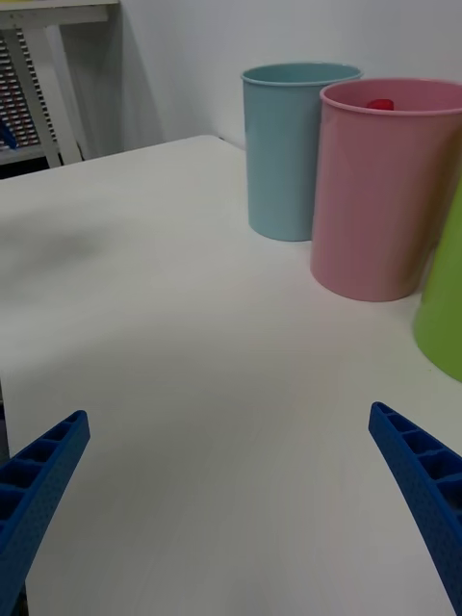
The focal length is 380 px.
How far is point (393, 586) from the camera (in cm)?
25.0
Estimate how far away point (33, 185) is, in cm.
82.1
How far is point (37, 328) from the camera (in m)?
0.47
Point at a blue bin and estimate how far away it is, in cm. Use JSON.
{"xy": [291, 149], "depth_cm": 49.8}
